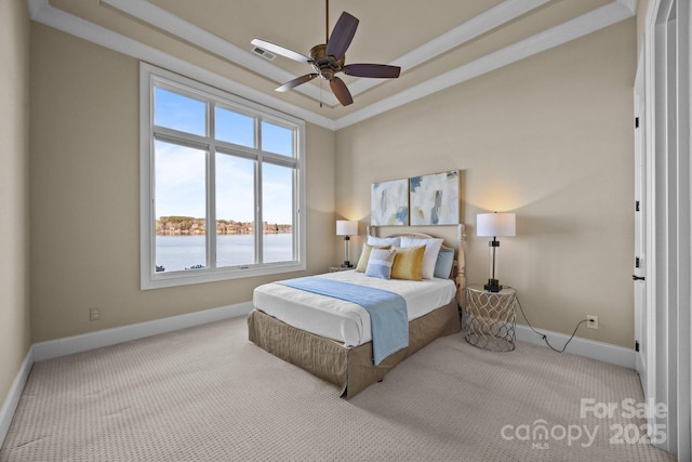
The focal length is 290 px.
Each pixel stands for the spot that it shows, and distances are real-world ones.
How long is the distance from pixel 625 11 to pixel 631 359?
3.00m

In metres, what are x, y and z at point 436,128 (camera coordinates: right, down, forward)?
(1.20, -1.37, 3.82)

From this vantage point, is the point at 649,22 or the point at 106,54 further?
the point at 106,54

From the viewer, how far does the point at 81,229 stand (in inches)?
111

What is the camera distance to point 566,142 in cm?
281

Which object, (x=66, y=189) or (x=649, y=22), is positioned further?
(x=66, y=189)

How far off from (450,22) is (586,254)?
2.64 metres

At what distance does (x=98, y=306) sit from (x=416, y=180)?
12.9ft

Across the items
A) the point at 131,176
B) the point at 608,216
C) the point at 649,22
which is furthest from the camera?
the point at 131,176

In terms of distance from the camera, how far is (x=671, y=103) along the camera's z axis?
1.50 meters

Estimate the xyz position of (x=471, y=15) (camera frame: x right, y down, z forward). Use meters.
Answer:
(1.23, -2.10, 2.80)

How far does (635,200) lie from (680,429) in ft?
5.98

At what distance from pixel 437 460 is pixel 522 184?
2728 millimetres

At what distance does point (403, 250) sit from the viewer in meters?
3.40

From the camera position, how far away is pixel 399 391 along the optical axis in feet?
7.07

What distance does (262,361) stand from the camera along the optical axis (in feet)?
8.64

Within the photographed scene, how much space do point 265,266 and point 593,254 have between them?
3.92m

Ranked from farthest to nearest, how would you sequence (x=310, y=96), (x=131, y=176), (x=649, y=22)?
(x=310, y=96) → (x=131, y=176) → (x=649, y=22)

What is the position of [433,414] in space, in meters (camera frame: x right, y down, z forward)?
(0.57, 1.20, 1.88)

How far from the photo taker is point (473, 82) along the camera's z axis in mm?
3477

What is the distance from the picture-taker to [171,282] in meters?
3.40

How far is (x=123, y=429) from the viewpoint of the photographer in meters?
1.73
